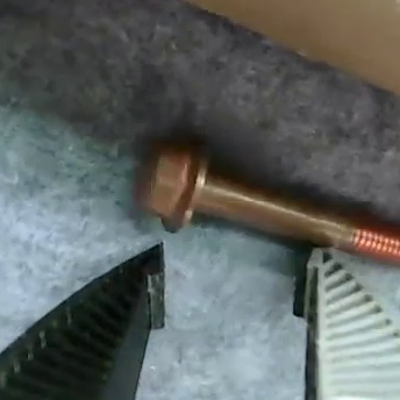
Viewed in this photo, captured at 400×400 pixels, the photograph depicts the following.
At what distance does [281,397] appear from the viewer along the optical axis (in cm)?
13.6

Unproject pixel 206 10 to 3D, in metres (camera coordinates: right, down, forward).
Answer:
(0.001, -0.037, 0.102)

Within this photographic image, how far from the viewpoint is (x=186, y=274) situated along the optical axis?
12.0 centimetres

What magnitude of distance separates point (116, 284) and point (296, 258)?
0.140 feet

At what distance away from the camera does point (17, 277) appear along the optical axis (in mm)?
112

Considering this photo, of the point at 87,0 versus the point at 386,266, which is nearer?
the point at 87,0

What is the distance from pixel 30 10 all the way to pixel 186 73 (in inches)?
1.25

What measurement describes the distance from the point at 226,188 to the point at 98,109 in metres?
0.031

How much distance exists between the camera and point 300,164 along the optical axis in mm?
116

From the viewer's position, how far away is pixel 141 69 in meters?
0.103

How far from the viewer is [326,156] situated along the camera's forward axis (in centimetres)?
11.6

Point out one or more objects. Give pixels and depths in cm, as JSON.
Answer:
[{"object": "copper bolt", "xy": [283, 214], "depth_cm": 11.4}]

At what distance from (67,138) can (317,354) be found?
0.062m

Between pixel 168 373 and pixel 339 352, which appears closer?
pixel 339 352

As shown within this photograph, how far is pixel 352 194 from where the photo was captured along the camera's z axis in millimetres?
121

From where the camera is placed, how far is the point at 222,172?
0.113m

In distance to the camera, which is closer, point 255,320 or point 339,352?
point 339,352

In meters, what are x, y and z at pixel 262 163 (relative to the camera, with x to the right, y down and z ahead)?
(0.013, -0.008, 0.114)
